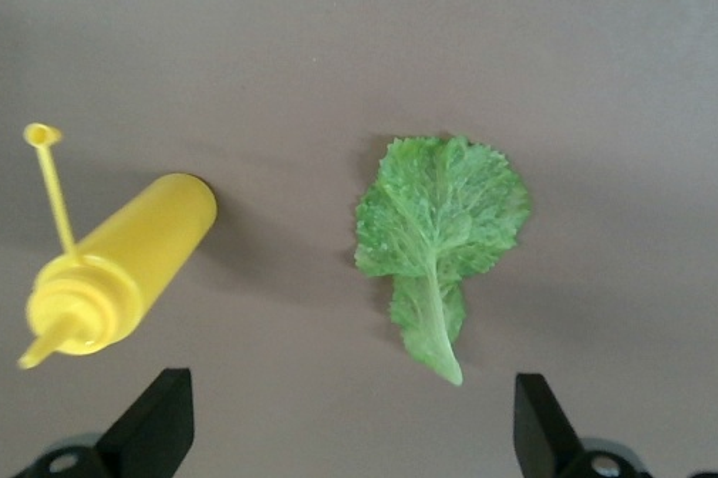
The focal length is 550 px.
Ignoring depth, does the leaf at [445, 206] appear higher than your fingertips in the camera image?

yes

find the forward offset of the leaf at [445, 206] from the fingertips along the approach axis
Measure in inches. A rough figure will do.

8 inches

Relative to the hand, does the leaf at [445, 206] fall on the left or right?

right

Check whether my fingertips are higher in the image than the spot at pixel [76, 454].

yes

